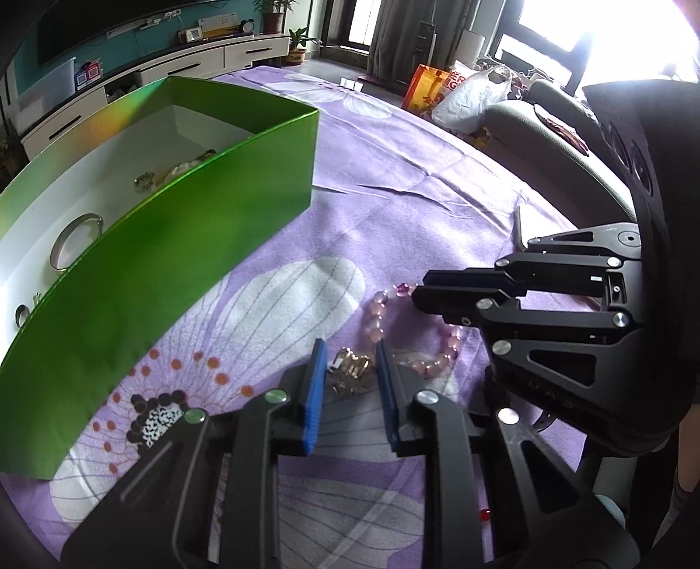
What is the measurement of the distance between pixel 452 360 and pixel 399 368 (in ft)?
0.188

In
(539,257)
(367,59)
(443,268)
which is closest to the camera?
(539,257)

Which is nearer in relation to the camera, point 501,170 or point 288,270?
point 288,270

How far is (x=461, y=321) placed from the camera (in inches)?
4.89

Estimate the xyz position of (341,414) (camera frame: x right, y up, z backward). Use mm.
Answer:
(-4, -64, -114)

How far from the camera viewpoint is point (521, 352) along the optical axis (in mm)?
78

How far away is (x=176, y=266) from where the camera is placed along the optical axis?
10.3 centimetres

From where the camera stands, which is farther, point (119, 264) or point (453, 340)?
point (453, 340)

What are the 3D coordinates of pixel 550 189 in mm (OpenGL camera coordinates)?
(676, 298, -685)

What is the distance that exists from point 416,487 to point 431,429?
0.064 m

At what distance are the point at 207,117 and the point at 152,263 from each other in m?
0.163

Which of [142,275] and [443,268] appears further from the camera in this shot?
[443,268]

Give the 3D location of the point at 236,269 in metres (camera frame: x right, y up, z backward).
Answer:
(-0.066, 0.005, -0.147)

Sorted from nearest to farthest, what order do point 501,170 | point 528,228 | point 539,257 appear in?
point 539,257 → point 528,228 → point 501,170

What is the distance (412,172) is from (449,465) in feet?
0.772

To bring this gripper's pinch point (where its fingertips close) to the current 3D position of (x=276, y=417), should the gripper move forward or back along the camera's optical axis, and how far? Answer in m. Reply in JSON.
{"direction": "back", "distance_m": 0.058}

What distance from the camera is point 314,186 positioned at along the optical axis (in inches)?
7.78

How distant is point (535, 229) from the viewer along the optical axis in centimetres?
21.7

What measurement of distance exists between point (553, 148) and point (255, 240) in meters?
0.923

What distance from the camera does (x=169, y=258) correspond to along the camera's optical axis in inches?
3.75

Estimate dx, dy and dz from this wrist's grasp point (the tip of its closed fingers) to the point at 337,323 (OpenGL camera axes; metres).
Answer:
(-0.006, 0.011, -0.009)

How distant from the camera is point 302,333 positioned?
134 millimetres

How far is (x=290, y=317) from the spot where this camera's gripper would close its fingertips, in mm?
35

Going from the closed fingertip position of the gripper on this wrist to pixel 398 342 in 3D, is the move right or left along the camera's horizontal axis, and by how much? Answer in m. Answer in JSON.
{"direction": "right", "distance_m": 0.026}

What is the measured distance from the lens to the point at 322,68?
183.7 cm

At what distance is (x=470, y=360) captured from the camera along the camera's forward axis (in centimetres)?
13.9

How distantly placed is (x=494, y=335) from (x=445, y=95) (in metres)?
1.289
